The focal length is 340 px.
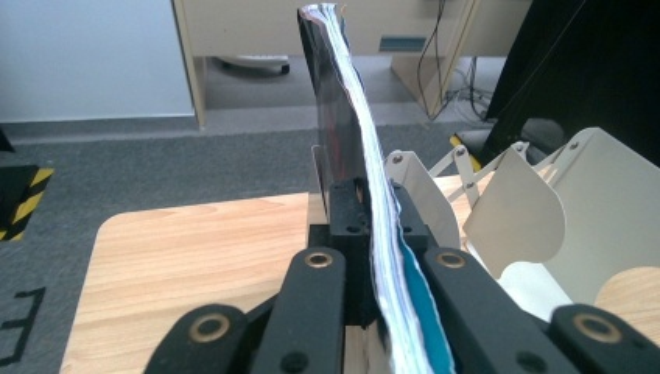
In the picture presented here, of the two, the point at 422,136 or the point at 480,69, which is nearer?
the point at 422,136

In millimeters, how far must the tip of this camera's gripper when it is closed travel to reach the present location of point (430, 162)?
1529

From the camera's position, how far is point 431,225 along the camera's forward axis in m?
0.282

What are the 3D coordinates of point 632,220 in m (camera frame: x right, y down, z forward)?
(0.285, 0.032, 0.317)

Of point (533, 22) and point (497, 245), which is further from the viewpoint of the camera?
point (533, 22)

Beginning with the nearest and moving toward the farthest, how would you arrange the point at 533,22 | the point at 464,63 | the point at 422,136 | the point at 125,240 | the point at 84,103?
the point at 125,240
the point at 533,22
the point at 84,103
the point at 422,136
the point at 464,63

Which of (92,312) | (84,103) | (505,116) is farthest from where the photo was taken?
(505,116)

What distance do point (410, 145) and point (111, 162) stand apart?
4.289 feet

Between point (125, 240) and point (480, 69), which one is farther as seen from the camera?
point (480, 69)

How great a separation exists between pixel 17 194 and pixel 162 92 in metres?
0.626

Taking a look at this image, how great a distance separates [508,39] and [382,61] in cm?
82.5

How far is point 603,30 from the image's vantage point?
1.222 meters

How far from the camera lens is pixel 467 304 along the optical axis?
5.9 centimetres

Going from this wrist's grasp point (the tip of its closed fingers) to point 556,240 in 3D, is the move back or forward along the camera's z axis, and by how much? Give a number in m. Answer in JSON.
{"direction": "forward", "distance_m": 0.178}

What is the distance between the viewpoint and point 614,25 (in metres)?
1.210

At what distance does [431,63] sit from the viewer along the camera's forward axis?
1.686 m

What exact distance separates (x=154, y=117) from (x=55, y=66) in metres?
0.370

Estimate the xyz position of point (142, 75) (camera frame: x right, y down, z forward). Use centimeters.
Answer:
(-75.0, -44.4, 133.7)

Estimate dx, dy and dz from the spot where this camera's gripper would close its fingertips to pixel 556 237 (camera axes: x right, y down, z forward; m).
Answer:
(0.186, 0.036, 0.177)

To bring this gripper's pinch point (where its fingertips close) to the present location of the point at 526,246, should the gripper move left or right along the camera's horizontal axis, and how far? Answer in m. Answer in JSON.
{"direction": "right", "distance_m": 0.181}

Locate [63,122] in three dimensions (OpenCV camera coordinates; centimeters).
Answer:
(-111.0, -26.9, 138.9)

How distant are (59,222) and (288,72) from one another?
1359 millimetres

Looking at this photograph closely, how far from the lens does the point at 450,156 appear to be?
12.83 inches

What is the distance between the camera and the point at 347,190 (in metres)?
0.101

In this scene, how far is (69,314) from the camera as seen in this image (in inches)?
36.91

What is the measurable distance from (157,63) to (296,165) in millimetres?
675

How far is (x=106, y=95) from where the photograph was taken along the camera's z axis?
1.363 metres
